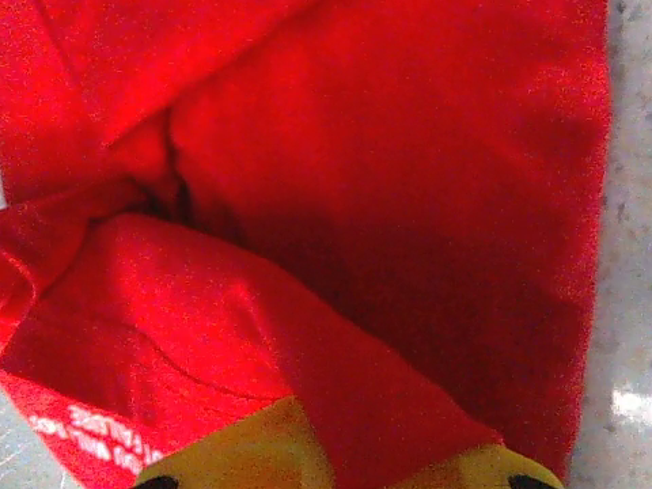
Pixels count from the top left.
From the camera, how far is the spot at x=53, y=75? Tell me briefly. Depth: 16.1 cm.
From the camera, how far is the spot at x=109, y=146? Tell me briefly. Depth: 15.5 cm.
From the camera, how far is the spot at x=469, y=246? Tell me briefly. Depth: 11.8 cm.
From the camera, how far is the spot at x=560, y=72? Tell me briefly. Depth: 9.5 cm.
